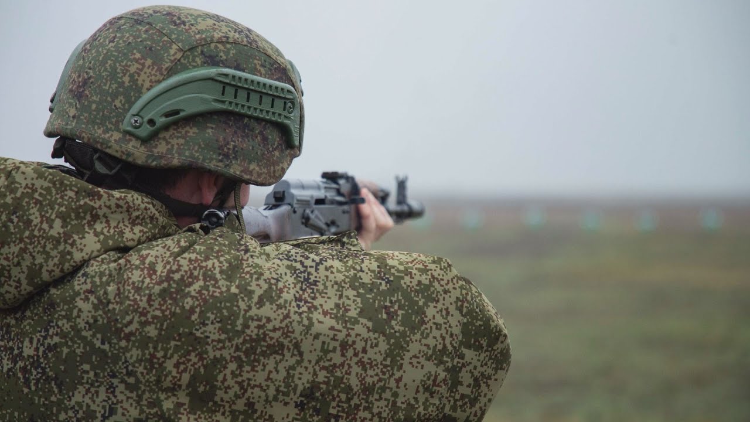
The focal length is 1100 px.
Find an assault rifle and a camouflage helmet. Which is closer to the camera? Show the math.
Assault rifle: at (320, 207), depth ~ 172.9 cm
Camouflage helmet: at (184, 96), depth ~ 111.0 cm
Compare the depths: 111.0 < 172.9
Answer: camouflage helmet
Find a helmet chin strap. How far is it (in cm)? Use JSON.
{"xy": [125, 179], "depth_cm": 113.2}
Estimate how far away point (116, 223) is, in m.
1.05
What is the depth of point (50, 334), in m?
1.03
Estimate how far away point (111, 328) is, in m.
1.02
